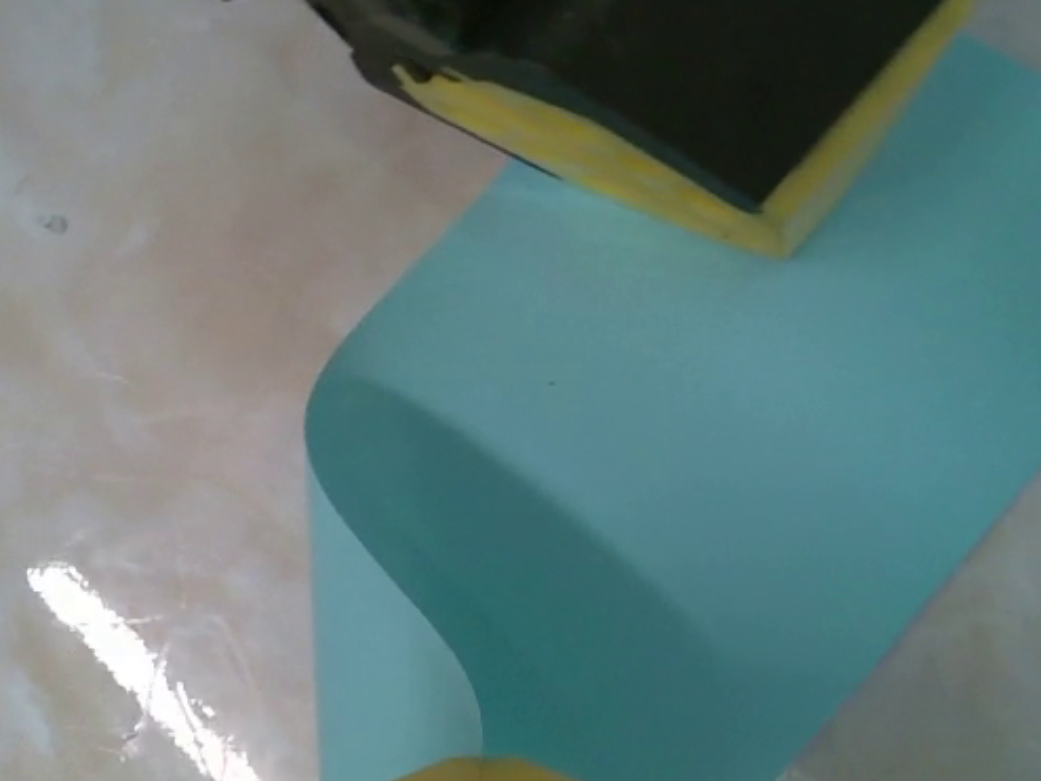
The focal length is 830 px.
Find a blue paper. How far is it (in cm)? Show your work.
Position in the image: (641, 468)
Endpoints: (452, 231), (913, 615)
Span in pixels = √((913 − 452)² + (615 − 231)²) = 600 px
Physical span ≈ 9.8 cm
Distance = focal length × physical span / span in pixels = 830 × 9.8 / 600 = 13.6 cm
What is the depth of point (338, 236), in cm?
14.4
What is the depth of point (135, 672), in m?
0.14
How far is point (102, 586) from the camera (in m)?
0.14
